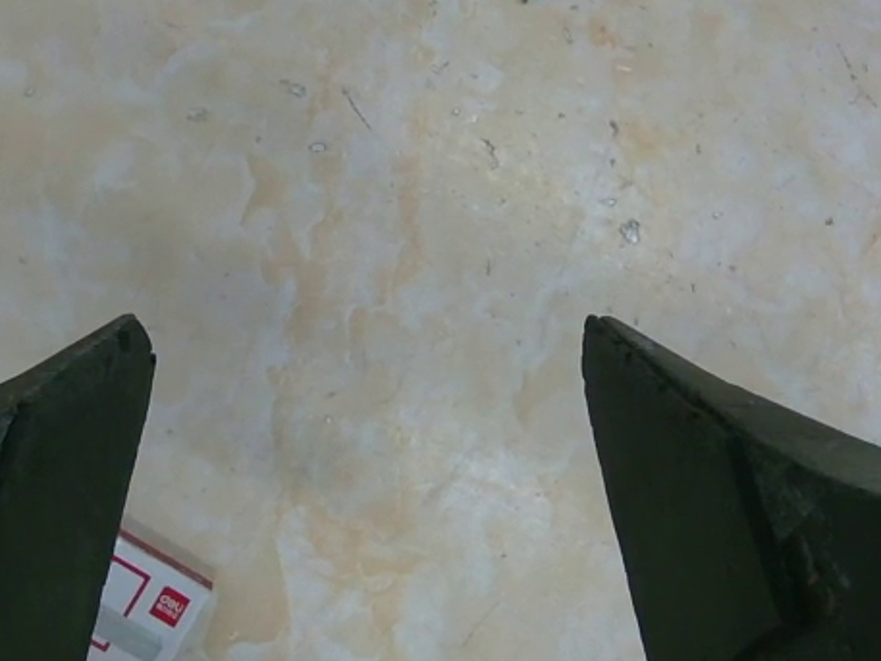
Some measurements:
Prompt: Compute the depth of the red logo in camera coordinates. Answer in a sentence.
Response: The red logo appears at a camera distance of 24.7 cm.

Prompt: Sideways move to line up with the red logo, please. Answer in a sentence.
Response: For the fingers to line up with the red logo, the hand should shift 6.4 cm to the left.

